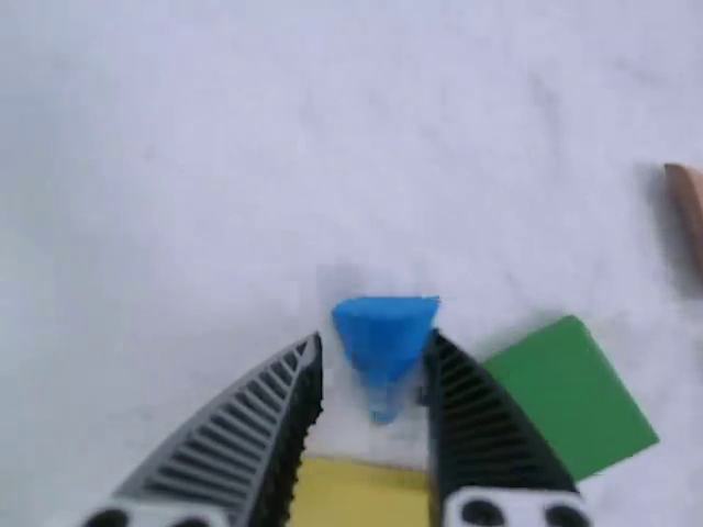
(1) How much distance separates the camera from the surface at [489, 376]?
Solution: 10.7 cm
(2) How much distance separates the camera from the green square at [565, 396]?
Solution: 11.7 cm
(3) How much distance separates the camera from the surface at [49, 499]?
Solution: 15.5 cm
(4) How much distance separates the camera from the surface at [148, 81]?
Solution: 12.4 cm
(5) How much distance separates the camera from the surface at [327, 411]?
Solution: 13.6 cm
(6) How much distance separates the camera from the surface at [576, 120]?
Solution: 11.3 cm
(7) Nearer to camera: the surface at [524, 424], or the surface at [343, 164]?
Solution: The surface at [524, 424]
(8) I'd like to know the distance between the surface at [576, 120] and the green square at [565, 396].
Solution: 6.4 cm
